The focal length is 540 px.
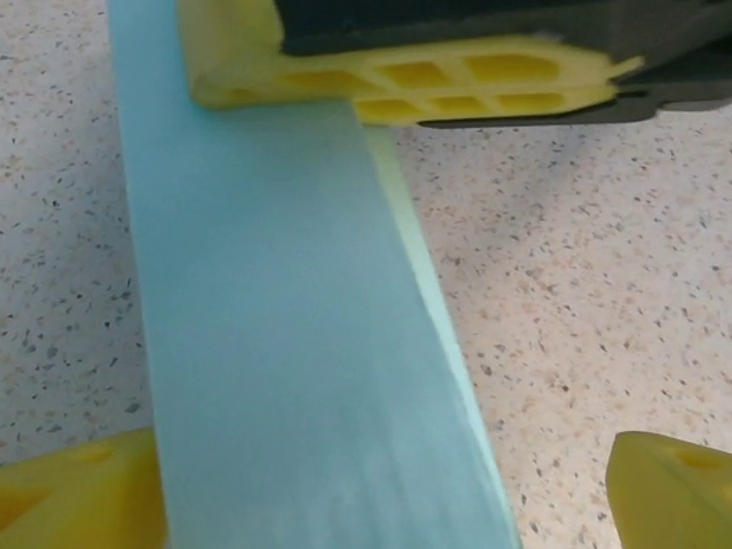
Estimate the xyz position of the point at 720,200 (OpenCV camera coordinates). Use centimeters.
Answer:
(15.0, -3.1, 22.2)

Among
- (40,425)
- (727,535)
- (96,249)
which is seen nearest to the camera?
(727,535)

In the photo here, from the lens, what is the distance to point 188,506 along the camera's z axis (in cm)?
6.8

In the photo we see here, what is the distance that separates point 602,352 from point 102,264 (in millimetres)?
183

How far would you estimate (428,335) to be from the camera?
72mm

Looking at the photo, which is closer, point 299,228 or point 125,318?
point 299,228

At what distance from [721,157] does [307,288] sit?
0.236 meters

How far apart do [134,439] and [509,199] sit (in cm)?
17.2

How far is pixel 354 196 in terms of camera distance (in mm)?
76

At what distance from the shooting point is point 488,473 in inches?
2.63

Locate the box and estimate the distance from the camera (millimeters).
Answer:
(275, 346), 72 millimeters

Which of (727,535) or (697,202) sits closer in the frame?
(727,535)

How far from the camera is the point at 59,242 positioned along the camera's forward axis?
7.94 inches

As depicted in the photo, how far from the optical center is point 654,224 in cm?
21.5

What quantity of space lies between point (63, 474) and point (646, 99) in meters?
0.093

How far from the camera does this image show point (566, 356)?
190 millimetres

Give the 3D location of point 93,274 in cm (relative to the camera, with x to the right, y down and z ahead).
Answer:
(-9.8, 0.0, 19.7)

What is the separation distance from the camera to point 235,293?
0.243 feet
